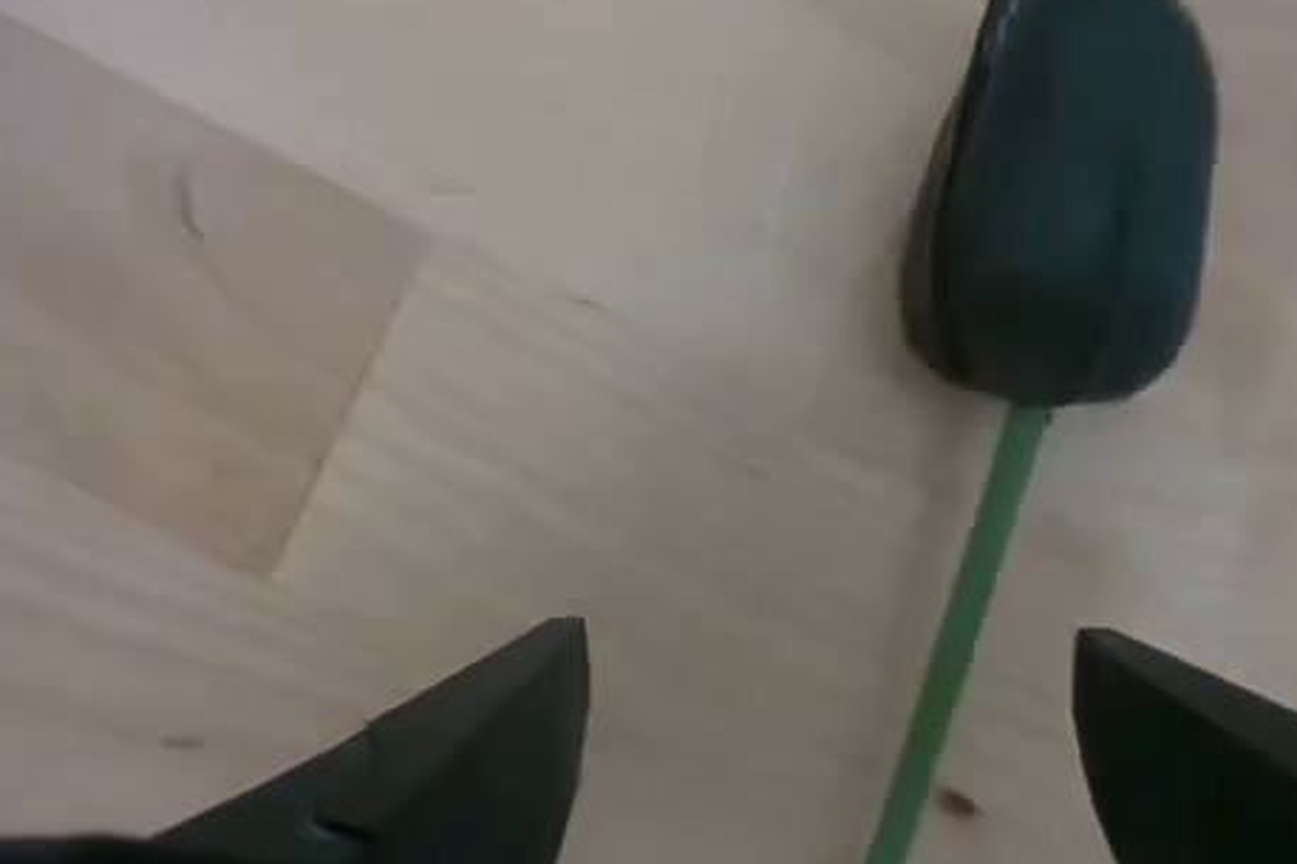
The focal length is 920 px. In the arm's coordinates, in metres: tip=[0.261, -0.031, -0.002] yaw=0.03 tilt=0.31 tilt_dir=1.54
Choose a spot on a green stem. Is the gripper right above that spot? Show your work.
Green stem: at (1015, 454)
Going straight down, the gripper lands at: (832, 633)
Gap right in the picture ≈ 0.025 m
Gap up in the picture ≈ 0.023 m
Picture right, in the arm's axes = (cos(yaw), sin(yaw)) = (cos(0.03), sin(0.03)) = (1.000, 0.030)
Picture up, in the arm's axes = (-sin(yaw), cos(yaw)) = (-0.030, 1.000)
Move = gap right × picture right + gap up × picture up = 0.025 × (1.000, 0.030) + 0.023 × (-0.030, 1.000) = (0.024, 0.024) m
New position = tip + move = (0.261, -0.031) + (0.024, 0.024) = (0.285, -0.007) m
Length of the move = √(0.024² + 0.024²) = 0.034 m
Lined up (within 0.02 m)? 0.034 ≥ 0.02, so no
